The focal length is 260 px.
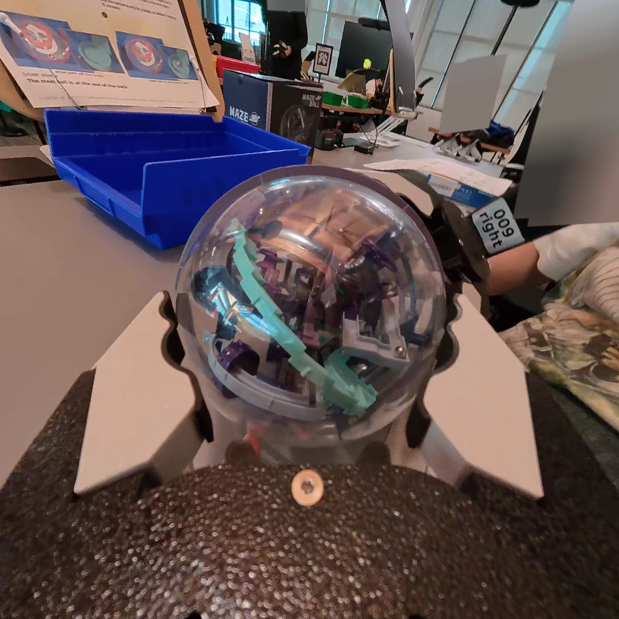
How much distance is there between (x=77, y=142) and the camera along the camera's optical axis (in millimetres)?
356

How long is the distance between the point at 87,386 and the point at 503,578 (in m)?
0.102

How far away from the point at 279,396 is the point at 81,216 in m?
0.408

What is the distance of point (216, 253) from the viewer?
0.402 feet

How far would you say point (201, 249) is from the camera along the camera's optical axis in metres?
0.126

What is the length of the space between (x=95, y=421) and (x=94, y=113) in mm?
475

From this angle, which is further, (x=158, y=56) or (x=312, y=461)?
(x=158, y=56)

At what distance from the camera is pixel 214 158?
304 mm

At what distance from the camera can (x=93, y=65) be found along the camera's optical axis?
0.364 metres

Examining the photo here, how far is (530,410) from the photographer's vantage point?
6.9cm

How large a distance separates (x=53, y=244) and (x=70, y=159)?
14.9 centimetres

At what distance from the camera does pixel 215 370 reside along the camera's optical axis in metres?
0.119

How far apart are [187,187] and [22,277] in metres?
0.182

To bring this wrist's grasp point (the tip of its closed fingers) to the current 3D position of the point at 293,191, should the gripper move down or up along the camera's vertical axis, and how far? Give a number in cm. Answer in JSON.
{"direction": "up", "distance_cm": 4.3}

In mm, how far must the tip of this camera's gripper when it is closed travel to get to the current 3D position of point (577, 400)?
246

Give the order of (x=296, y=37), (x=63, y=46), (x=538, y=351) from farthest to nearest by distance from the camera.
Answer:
(x=296, y=37)
(x=63, y=46)
(x=538, y=351)

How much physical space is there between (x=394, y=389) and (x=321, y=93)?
75.8 centimetres

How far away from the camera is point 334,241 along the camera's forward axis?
122mm

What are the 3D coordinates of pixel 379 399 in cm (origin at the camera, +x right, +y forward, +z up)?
(3.3, 12.1, -4.2)

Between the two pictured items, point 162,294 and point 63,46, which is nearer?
point 162,294

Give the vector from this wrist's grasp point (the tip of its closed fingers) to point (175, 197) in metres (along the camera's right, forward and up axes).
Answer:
(-0.152, 0.143, 0.113)

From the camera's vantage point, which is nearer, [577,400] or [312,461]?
[312,461]

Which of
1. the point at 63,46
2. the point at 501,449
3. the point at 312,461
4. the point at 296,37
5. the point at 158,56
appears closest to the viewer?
the point at 501,449

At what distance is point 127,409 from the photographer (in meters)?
0.068

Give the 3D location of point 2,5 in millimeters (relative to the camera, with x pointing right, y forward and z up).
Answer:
(-355, 300, 351)

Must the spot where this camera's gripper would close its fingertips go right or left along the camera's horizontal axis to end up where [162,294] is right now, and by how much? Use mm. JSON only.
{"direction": "left", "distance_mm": 67}

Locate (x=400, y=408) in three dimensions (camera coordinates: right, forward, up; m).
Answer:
(0.044, 0.126, -0.048)
